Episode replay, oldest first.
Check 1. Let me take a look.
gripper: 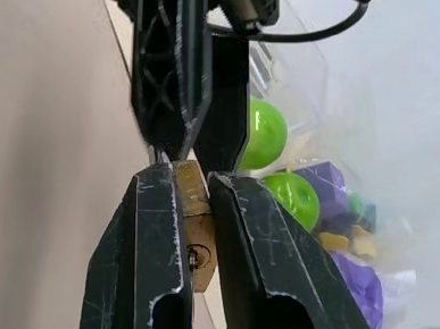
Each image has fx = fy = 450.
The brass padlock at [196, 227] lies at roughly 3.6in from the camera.
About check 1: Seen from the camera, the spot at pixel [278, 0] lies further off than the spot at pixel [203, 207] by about 3.7in.
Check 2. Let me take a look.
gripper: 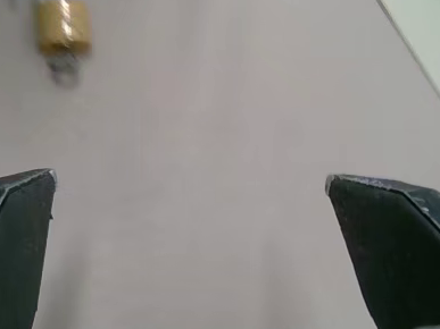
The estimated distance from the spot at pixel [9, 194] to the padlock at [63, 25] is 5.2in.
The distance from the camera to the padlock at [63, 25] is 7.2in.
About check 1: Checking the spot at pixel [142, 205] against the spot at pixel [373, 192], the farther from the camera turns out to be the spot at pixel [373, 192].
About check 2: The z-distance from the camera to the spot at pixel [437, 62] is 11.9in.
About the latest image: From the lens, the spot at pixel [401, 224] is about 3.1in away.
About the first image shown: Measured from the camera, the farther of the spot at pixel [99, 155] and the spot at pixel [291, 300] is the spot at pixel [99, 155].
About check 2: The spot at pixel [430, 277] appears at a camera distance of 2.9in.
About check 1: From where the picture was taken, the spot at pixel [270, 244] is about 2.8in away.
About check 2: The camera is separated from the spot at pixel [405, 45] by 11.8in.
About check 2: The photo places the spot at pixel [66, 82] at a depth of 7.1in.
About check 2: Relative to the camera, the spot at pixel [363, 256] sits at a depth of 3.7in.
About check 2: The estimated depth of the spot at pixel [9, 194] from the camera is 2.8in.
